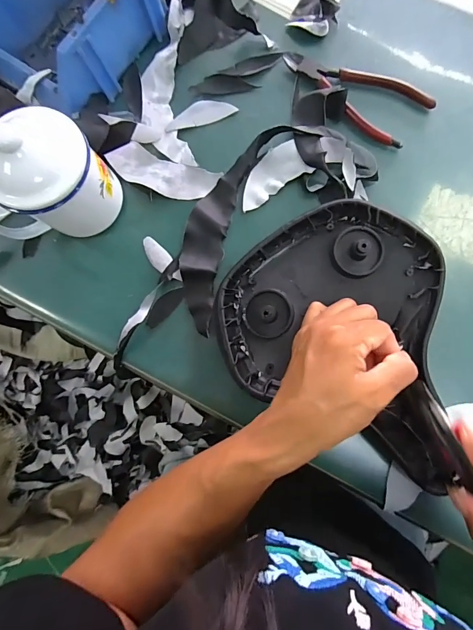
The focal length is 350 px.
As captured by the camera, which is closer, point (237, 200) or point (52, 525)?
point (237, 200)

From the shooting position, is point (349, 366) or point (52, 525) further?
point (52, 525)

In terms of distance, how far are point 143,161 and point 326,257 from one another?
0.21 m

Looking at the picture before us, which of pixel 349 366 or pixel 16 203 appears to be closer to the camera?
pixel 349 366

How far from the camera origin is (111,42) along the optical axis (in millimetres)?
333

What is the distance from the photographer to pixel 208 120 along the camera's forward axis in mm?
358

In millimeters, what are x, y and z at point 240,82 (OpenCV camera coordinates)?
(6, -252, 359)

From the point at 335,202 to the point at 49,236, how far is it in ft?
0.94

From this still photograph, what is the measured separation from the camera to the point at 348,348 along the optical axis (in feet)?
0.72

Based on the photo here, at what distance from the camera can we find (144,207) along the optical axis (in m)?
0.36

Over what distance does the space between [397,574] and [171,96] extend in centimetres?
56.6

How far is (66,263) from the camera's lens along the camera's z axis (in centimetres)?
36.7

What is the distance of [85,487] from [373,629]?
0.85 m

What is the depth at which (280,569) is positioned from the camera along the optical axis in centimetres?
18.9

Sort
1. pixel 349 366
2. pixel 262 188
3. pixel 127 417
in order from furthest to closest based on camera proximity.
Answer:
pixel 127 417
pixel 262 188
pixel 349 366

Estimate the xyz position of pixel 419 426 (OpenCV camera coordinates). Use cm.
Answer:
(14.8, 8.8, 27.6)

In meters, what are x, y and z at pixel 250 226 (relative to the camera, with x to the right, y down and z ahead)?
(0.016, -0.091, 0.348)

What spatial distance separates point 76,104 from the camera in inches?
13.63

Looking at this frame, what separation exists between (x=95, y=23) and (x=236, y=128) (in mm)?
151

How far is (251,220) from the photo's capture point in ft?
1.14

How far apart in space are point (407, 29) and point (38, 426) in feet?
3.20

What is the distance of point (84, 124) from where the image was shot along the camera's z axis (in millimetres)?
337

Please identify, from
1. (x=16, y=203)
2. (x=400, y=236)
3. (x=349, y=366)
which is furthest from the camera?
(x=16, y=203)
